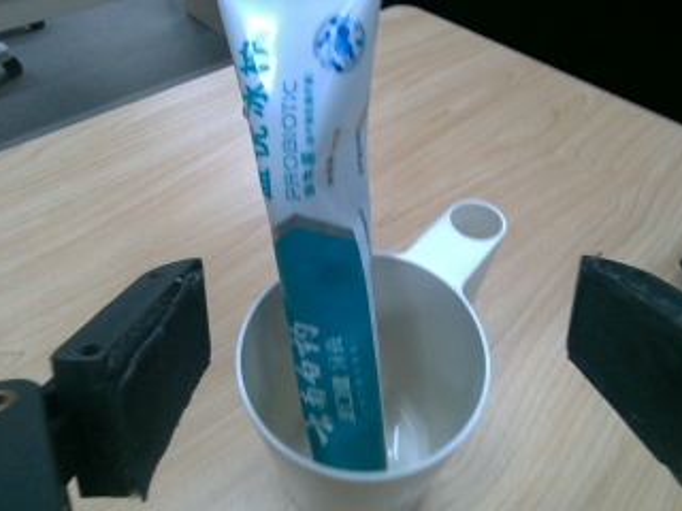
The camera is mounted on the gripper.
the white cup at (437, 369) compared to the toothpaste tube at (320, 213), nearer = the toothpaste tube
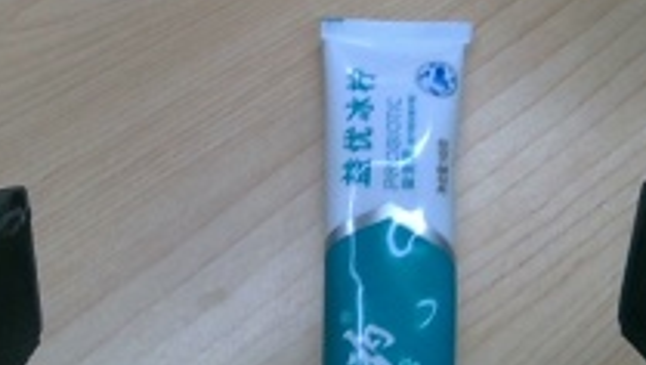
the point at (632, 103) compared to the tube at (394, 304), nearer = the tube at (394, 304)
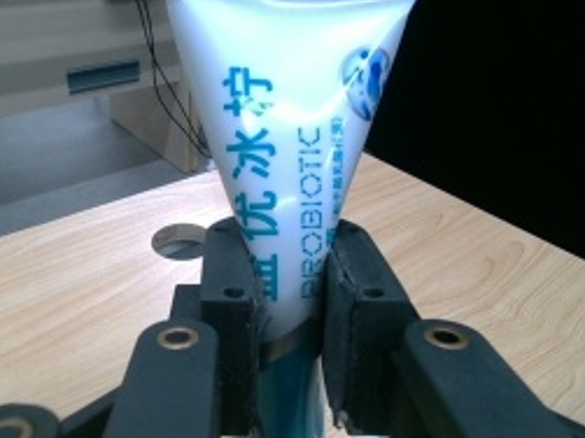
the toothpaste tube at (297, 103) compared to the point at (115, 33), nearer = the toothpaste tube at (297, 103)
